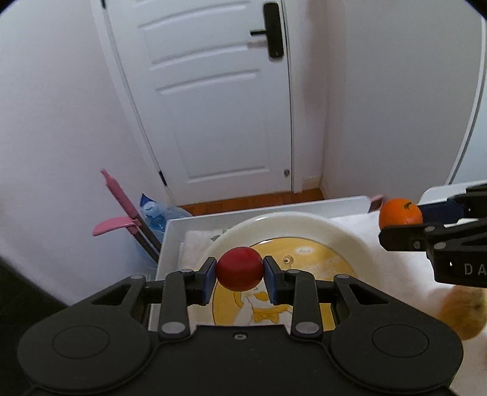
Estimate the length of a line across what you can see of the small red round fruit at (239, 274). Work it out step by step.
True size: about 2.9 cm
Endpoints: (239, 246), (239, 291)
Size in the image = 291 - 246 = 45 px
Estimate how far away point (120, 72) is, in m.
0.797
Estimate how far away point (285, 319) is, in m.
0.206
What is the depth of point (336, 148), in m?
1.018
